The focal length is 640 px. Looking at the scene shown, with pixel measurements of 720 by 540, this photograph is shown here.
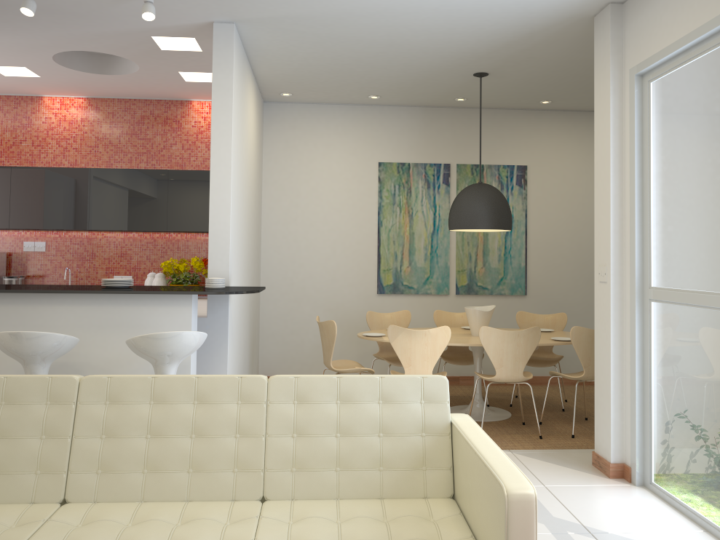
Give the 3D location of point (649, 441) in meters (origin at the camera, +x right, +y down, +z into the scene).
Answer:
(1.82, 1.08, 4.11)

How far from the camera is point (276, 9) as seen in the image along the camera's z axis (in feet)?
14.8

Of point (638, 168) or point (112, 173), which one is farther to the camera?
point (112, 173)

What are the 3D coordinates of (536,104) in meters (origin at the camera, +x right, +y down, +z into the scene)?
(2.00, -1.87, 7.19)

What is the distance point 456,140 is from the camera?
7.37 meters

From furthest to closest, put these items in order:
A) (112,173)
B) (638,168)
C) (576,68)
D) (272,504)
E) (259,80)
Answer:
(112,173), (259,80), (576,68), (638,168), (272,504)

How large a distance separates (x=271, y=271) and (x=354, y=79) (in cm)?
234

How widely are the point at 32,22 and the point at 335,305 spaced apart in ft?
13.3

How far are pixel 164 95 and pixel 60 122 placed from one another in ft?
3.96

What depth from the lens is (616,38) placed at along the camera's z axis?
14.0 ft

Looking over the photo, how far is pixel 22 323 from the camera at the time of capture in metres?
4.10

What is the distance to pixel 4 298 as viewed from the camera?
13.4 feet

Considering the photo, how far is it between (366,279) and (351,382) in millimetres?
4553

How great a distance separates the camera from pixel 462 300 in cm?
742

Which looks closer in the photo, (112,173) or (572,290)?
(112,173)

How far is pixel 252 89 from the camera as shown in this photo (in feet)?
19.8

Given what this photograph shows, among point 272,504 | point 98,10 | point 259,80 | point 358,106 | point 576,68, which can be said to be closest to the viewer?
point 272,504

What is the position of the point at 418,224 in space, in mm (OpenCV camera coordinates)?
(666, -521, 7346)

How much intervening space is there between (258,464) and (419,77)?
177 inches

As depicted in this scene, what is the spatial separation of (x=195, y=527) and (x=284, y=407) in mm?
574

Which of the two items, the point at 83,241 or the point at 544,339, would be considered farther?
the point at 83,241

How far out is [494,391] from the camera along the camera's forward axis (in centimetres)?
708

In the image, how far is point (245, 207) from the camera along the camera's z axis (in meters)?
5.70
